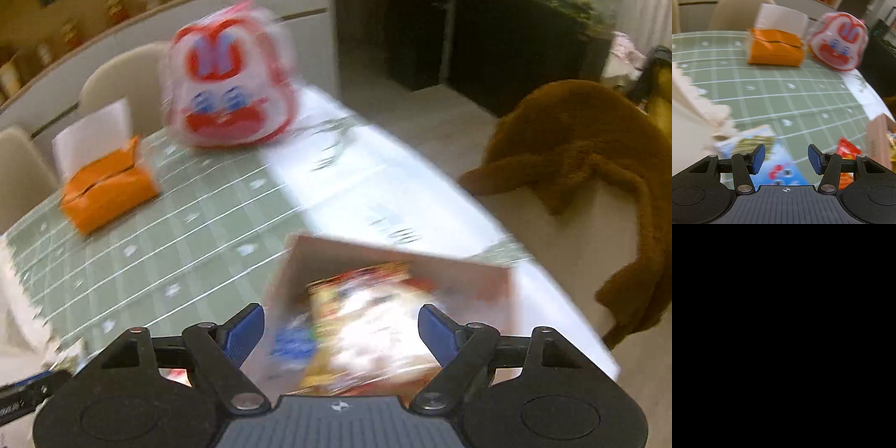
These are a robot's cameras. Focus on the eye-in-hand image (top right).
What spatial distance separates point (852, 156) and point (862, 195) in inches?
9.44

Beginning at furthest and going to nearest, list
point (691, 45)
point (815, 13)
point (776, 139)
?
point (815, 13) → point (691, 45) → point (776, 139)

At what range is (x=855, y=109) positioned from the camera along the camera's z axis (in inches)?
14.72

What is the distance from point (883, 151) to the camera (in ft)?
0.768

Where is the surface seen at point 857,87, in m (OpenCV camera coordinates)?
(0.269, -0.091, 0.465)

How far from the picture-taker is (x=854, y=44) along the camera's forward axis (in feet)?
1.297

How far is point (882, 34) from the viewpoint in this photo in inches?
61.64

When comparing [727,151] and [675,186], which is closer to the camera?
[675,186]

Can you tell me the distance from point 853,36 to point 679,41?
528mm

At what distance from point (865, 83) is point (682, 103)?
60.0 centimetres

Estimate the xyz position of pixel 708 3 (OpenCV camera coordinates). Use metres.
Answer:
(-0.542, -0.783, 0.679)

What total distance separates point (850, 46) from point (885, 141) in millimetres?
325

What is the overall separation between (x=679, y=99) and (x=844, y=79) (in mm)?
484

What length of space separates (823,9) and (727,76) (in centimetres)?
125.7

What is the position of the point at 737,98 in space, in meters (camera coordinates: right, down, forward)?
(-0.089, -0.027, 0.258)

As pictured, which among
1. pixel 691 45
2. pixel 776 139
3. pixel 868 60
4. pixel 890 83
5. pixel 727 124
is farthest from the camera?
pixel 868 60

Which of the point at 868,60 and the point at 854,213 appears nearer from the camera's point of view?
the point at 854,213

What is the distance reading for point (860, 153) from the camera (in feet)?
0.892

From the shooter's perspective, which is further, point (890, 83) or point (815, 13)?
point (890, 83)

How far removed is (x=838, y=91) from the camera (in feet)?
1.303

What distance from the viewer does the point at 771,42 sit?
309 millimetres

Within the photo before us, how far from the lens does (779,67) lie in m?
0.360

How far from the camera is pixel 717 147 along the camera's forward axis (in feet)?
0.611
